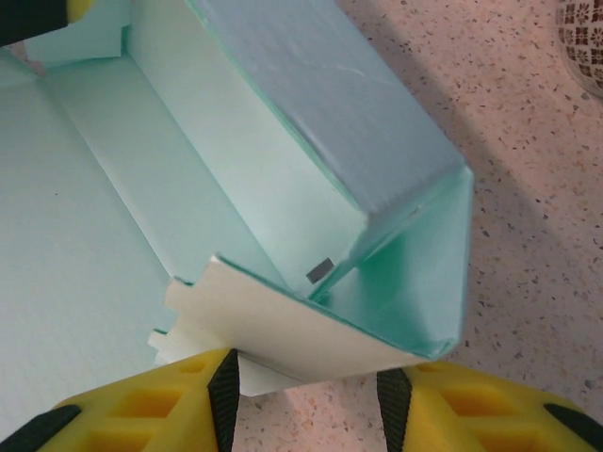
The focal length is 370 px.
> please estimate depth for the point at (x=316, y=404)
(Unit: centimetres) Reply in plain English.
The camera sees the point at (x=316, y=404) at a depth of 16.0 cm.
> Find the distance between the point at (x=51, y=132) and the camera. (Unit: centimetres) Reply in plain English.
From the viewpoint of this photo, the point at (x=51, y=132) is 17.5 cm away.
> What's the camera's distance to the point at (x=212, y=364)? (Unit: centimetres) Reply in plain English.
The z-distance from the camera to the point at (x=212, y=364) is 7.9 cm.
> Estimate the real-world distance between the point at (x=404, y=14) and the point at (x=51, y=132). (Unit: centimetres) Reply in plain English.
Measured point to point, the point at (x=404, y=14) and the point at (x=51, y=132) are 19.5 cm apart.
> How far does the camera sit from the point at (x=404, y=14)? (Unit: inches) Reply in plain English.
Seen from the camera, the point at (x=404, y=14) lies at a depth of 8.1 in.
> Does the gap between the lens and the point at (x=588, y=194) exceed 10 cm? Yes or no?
Yes
